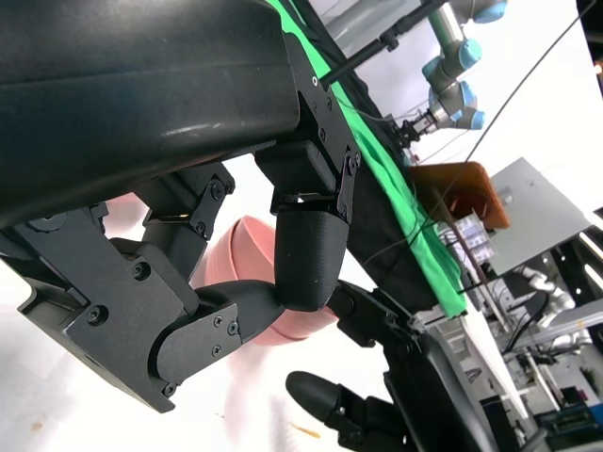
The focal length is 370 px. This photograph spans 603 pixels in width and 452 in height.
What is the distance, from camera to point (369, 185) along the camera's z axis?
2.954 feet

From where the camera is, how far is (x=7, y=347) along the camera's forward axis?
184mm

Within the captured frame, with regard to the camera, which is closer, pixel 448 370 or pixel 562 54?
pixel 448 370

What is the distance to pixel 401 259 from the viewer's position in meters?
1.03

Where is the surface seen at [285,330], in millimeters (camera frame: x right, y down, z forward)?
(-16, 79, 284)

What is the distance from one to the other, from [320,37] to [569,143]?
6.038 ft

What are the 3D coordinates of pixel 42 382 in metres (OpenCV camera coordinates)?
(-0.135, 0.080, 0.189)

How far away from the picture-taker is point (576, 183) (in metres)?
2.25

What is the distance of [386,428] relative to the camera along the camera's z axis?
25.1 cm

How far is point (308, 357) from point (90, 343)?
0.36m

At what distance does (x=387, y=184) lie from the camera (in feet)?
3.01

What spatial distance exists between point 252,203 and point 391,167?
642mm

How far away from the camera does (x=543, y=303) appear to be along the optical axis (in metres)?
2.63

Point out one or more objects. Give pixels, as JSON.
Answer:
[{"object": "pink bowl", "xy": [247, 247]}]

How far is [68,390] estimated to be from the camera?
7.73 inches

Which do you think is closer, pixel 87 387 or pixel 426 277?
pixel 87 387

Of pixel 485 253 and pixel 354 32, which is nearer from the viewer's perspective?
pixel 485 253

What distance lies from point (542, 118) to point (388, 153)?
144.8 centimetres
